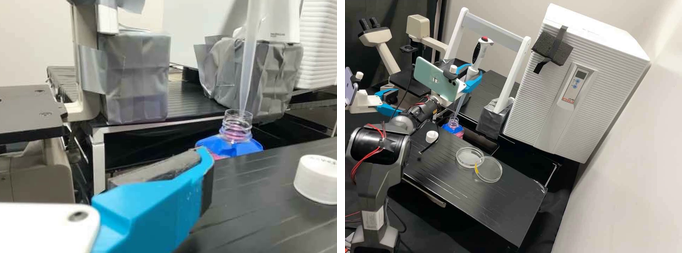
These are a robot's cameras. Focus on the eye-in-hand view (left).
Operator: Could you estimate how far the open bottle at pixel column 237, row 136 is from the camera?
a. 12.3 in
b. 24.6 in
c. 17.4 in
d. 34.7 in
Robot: a
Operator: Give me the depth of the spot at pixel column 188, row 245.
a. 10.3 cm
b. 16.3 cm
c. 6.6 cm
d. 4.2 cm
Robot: b
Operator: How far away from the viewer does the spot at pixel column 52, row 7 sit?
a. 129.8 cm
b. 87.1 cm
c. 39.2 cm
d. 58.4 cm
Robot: b
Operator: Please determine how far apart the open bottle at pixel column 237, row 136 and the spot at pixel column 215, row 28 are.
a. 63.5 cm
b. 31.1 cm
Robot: b
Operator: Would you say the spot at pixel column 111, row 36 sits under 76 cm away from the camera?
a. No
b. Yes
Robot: b
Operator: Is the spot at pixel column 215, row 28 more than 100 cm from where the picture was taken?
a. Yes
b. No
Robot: b
